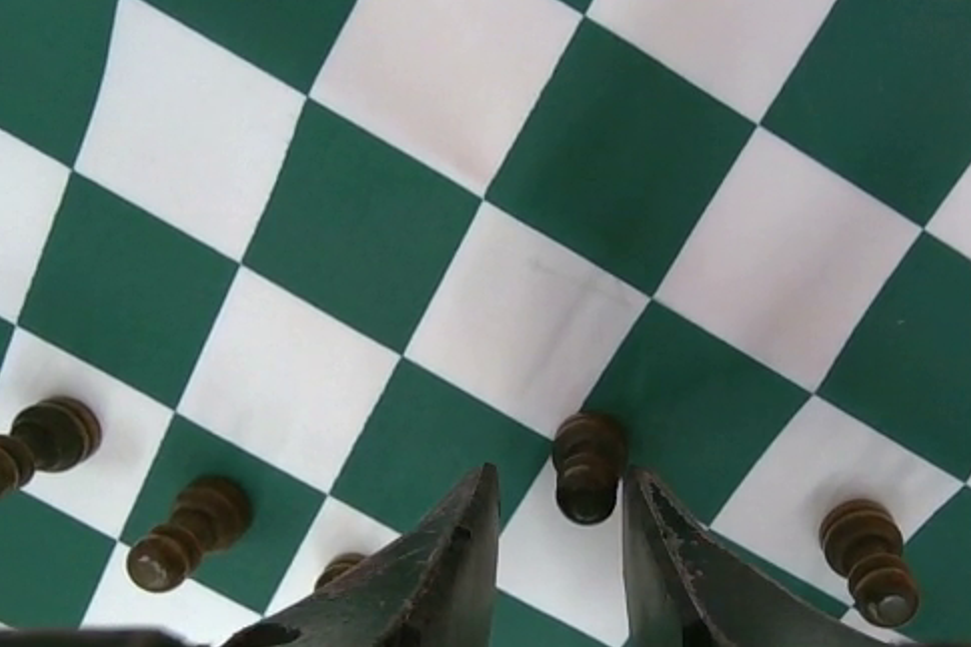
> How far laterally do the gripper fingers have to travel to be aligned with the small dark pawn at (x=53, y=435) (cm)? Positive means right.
-10.5
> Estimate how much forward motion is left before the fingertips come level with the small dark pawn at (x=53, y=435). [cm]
1.3
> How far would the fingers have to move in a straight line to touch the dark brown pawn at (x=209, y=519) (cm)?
7.5
